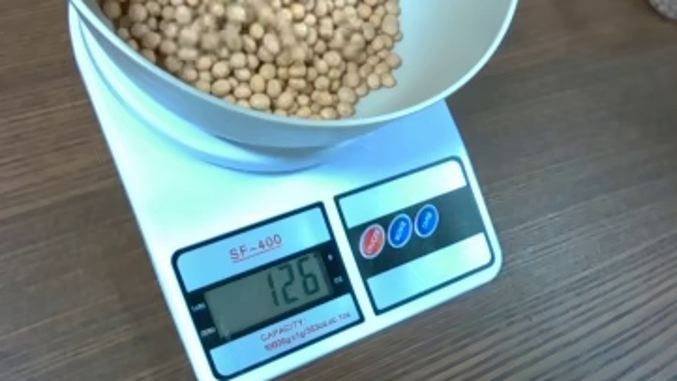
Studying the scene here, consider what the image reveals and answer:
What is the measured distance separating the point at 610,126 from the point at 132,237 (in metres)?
0.27

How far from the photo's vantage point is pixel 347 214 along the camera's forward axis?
269 mm

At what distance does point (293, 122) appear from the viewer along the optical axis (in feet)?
0.60

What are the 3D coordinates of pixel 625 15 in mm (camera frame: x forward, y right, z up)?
(380, 179, 108)

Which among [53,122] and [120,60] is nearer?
[120,60]

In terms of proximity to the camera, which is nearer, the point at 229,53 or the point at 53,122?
the point at 229,53

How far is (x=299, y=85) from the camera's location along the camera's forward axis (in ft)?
0.82

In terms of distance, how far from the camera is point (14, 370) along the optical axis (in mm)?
235

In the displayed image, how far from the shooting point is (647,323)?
32.1 centimetres

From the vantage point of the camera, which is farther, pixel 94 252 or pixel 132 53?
pixel 94 252

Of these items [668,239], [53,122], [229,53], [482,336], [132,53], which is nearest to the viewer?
[132,53]

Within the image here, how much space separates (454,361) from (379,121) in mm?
146

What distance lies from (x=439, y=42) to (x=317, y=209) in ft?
0.28

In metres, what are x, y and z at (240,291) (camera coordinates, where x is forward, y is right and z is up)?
(0.249, -0.040, -0.042)

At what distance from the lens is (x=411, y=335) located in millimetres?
282

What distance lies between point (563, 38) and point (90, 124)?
0.861 feet

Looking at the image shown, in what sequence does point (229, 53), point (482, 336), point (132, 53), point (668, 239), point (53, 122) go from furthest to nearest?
point (668, 239), point (482, 336), point (53, 122), point (229, 53), point (132, 53)

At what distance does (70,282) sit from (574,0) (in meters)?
0.32

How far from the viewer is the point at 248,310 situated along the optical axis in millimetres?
248

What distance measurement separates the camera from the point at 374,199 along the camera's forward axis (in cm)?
27.4

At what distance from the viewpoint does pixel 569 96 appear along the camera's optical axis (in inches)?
13.77

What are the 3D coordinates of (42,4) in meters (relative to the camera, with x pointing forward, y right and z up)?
(0.281, -0.130, 0.081)

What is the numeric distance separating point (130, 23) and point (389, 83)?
10.4cm
